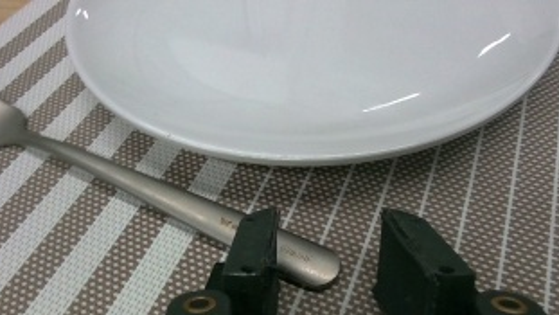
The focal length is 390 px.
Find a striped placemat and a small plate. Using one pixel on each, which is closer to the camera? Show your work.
Striped placemat: at (54, 265), depth ≈ 11.9 cm
Small plate: at (272, 81), depth ≈ 15.3 cm
Compare the depths: 11.9 < 15.3
Closer: striped placemat
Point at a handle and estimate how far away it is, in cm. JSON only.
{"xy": [308, 265], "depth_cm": 10.4}
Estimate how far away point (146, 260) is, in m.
0.119
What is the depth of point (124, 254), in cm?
12.0
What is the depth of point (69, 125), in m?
0.151
